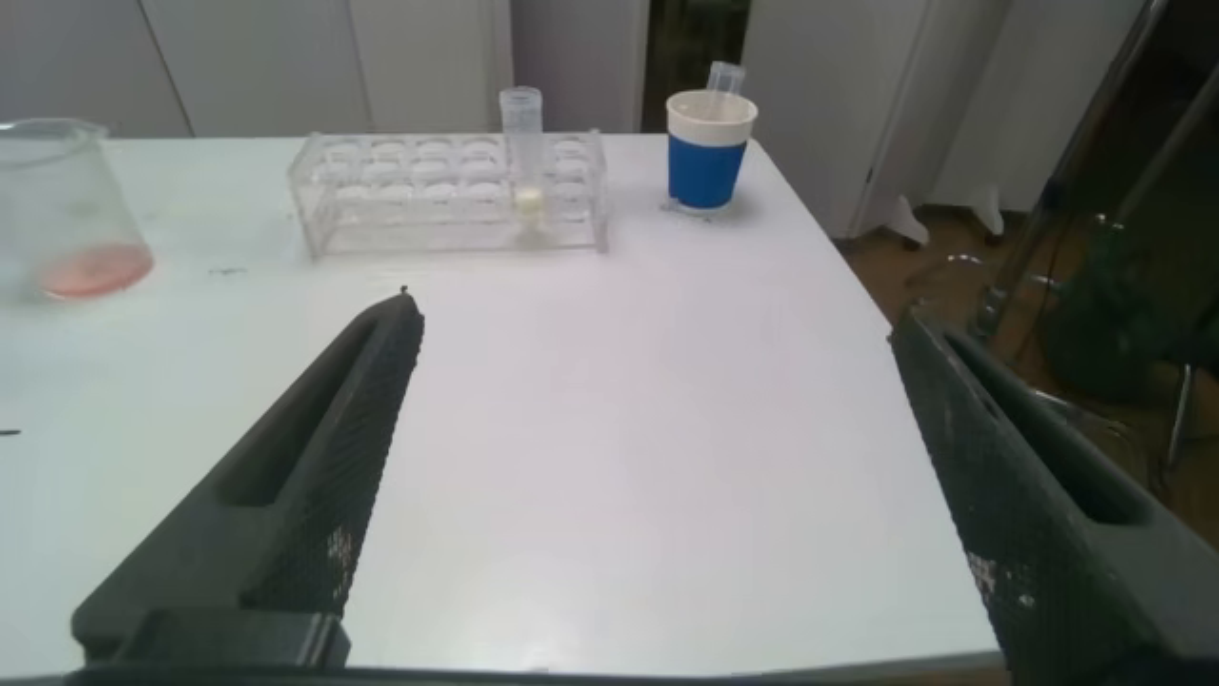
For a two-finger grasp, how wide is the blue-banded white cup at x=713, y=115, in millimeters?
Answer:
62 millimeters
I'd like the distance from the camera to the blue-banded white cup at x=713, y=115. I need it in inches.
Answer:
21.3 inches
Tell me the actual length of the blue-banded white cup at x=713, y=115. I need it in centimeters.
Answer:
10.1 centimeters
